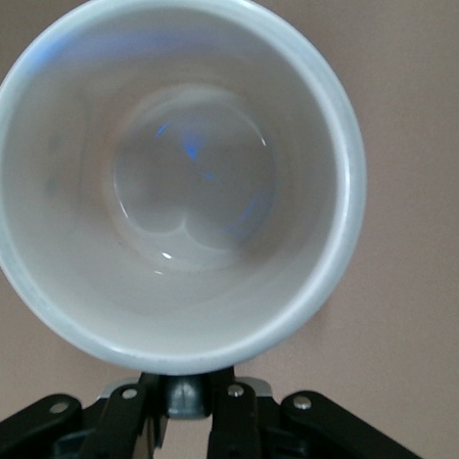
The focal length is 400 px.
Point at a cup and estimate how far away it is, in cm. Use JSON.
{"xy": [172, 154], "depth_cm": 17.9}
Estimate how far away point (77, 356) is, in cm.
19.2
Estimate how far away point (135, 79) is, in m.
0.14
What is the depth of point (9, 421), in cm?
10.3
